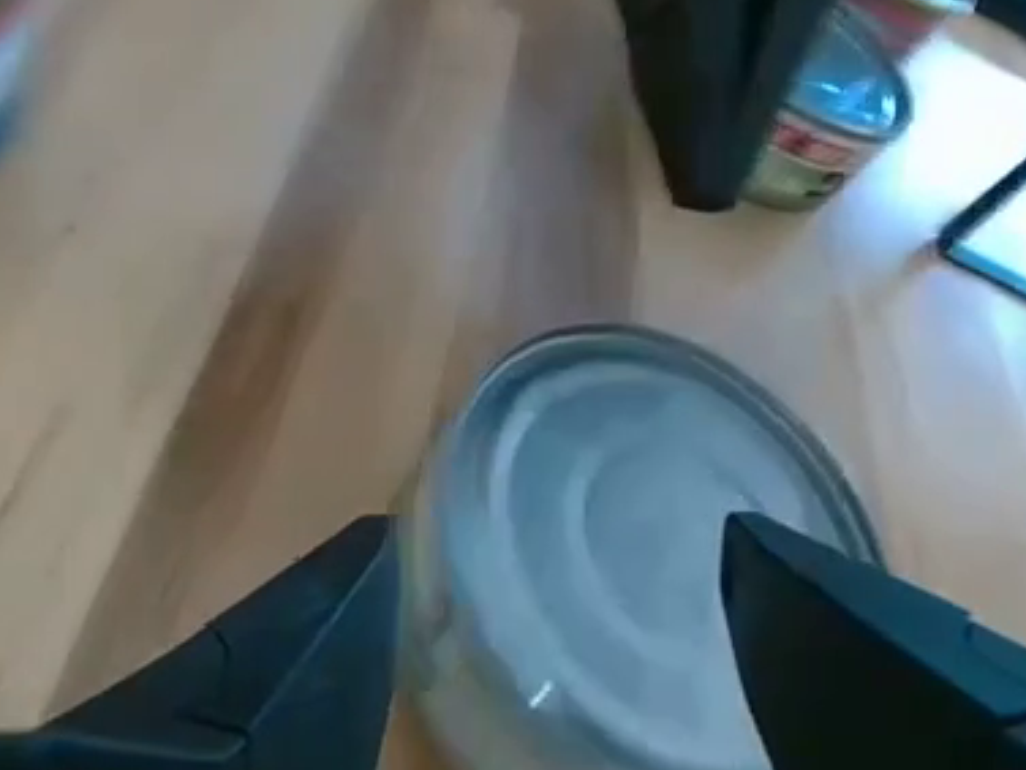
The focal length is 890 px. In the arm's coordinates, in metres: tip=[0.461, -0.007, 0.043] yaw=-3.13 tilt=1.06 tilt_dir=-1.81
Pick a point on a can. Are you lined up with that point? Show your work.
Can: at (624, 548)
Going straight down, the gripper lands at: (507, 611)
Error right in the image: about 0.020 m
Error up in the image: about 0.014 m
Image right, in the arm's axes = (cos(yaw), sin(yaw)) = (cos(-3.13), sin(-3.13)) = (-1.000, -0.012)
Image up, in the arm's axes = (-sin(yaw), cos(yaw)) = (0.012, -1.000)
Move = error right * image right + error up * image up = 0.020 * (-1.000, -0.012) + 0.014 * (0.012, -1.000) = (-0.020, -0.014) m
Goal = tip + move = (0.461, -0.007) + (-0.020, -0.014) = (0.441, -0.021) m
Length of the move = sqrt((-0.020)^2 + (-0.014)^2) = 0.024 m
Lined up (within 0.02 m)? 0.024 >= 0.02, so no
